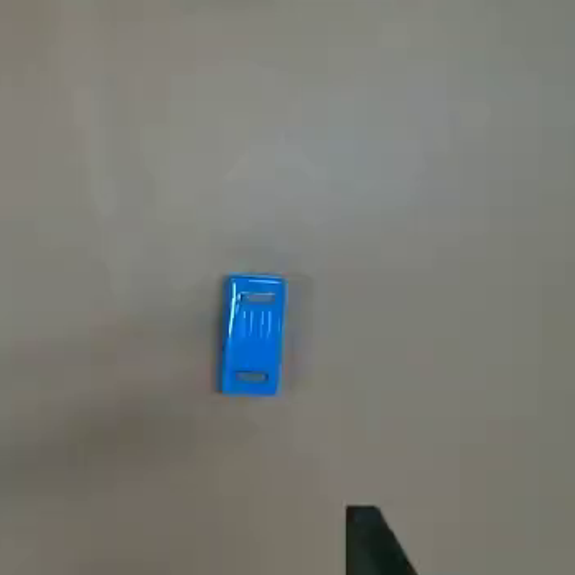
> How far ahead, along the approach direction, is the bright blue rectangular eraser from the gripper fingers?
41.4 centimeters.
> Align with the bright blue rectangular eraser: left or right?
Right.
